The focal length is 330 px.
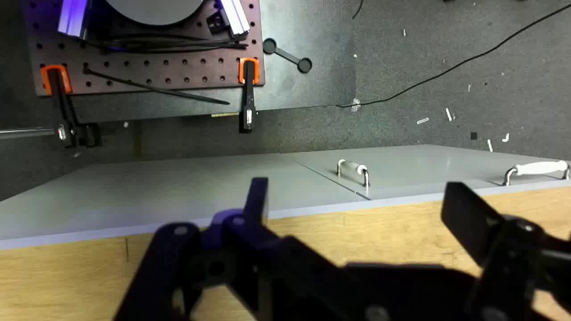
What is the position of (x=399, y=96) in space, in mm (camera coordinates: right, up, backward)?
(467, 271, -1368)

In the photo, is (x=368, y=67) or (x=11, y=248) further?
(x=368, y=67)

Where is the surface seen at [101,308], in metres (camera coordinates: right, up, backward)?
(-0.192, -0.152, -0.338)

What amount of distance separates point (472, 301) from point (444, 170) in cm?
58.7

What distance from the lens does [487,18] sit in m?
1.427

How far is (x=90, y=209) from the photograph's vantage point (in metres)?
0.465

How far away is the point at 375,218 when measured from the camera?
395 millimetres

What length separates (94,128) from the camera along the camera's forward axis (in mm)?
486

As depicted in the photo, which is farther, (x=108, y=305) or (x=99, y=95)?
(x=99, y=95)

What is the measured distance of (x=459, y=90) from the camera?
1431 mm

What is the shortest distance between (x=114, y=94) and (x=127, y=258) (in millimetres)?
246

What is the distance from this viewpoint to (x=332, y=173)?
0.639m

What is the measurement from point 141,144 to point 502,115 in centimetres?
154.0

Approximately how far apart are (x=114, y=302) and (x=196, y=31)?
0.359 m

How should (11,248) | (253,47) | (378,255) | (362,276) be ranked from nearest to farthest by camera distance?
(362,276) < (11,248) < (378,255) < (253,47)

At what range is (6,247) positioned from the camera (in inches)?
12.25

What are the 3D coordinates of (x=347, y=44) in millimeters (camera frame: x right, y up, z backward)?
(97, 192, -536)

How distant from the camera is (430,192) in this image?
1.495 feet

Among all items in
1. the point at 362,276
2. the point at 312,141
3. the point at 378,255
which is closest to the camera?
the point at 362,276

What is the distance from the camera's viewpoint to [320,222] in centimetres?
37.8

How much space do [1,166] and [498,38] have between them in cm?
199.8

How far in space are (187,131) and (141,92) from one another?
740 mm

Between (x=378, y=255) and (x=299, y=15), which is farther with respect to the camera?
(x=299, y=15)
